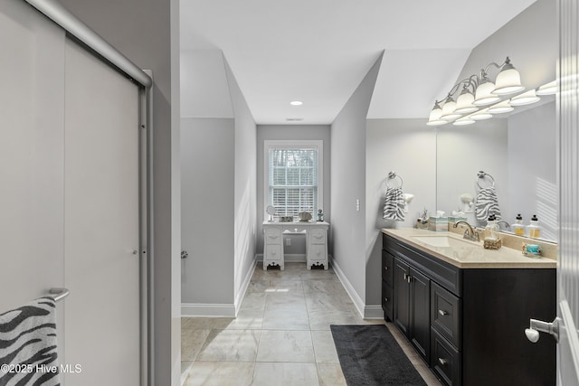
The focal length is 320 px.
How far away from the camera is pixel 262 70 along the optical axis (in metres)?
3.08

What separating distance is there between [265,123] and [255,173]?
91cm

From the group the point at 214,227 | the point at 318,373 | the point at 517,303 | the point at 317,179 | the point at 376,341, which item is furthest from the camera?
the point at 317,179

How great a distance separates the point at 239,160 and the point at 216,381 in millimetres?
2190

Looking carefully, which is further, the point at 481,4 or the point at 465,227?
the point at 465,227

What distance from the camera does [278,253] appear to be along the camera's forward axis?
5.30 metres

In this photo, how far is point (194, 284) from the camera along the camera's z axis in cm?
326

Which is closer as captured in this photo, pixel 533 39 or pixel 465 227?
pixel 533 39

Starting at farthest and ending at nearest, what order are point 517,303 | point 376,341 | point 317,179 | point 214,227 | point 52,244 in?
point 317,179
point 214,227
point 376,341
point 517,303
point 52,244

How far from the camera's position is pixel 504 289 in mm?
1797

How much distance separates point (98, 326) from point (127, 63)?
950mm

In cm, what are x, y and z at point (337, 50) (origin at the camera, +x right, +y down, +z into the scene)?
(40, -117, 265)

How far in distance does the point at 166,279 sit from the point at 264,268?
3.89 m

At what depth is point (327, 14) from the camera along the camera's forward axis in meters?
2.11

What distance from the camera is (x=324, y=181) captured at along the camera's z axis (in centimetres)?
586

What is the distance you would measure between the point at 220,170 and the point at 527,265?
2.56m

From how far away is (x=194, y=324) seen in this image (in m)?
3.10

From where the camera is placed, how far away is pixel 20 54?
788 millimetres

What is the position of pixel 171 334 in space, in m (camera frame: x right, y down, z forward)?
(-0.54, 0.65, 1.47)

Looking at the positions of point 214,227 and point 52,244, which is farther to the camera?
point 214,227

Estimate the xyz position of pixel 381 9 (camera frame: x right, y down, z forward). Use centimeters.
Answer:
(58, -116, 205)

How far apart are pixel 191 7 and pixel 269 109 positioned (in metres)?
2.62

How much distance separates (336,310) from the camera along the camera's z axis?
3482mm
